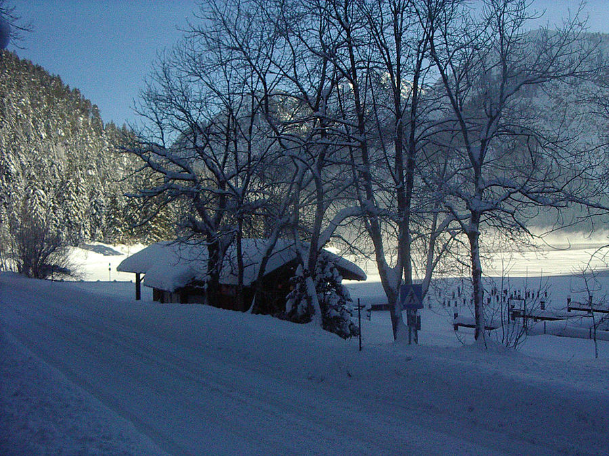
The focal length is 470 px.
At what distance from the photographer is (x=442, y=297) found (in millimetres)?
42156

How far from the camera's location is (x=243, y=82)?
622 inches

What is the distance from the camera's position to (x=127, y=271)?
87.6 feet

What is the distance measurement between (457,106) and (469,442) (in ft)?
28.4

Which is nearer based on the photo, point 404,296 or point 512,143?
point 404,296

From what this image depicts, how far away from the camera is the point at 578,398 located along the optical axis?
5.89m

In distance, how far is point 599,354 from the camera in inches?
592

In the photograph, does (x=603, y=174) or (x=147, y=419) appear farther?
(x=603, y=174)

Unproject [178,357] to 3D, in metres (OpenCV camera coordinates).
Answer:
(-2.78, 2.86, 10.43)

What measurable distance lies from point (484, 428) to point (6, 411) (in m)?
5.66

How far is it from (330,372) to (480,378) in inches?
106

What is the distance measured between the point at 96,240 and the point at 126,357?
75.9 m

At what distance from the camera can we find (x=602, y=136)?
12.8 meters

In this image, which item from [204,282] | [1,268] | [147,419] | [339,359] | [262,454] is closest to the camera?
[262,454]

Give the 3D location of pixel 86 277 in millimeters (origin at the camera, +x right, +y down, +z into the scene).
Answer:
(-24808, 5633, 53938)

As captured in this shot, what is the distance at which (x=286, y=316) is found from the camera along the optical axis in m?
15.5

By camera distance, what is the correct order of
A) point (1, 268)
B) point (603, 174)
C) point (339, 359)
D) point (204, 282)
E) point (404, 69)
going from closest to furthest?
point (339, 359), point (603, 174), point (404, 69), point (204, 282), point (1, 268)

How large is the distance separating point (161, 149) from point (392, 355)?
1154 cm

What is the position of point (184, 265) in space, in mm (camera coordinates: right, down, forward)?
(-5348, 1687, 21062)

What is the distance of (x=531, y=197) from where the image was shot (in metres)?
10.9

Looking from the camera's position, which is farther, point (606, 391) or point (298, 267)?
point (298, 267)

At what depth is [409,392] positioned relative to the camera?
7.25 meters

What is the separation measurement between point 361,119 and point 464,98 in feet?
8.91
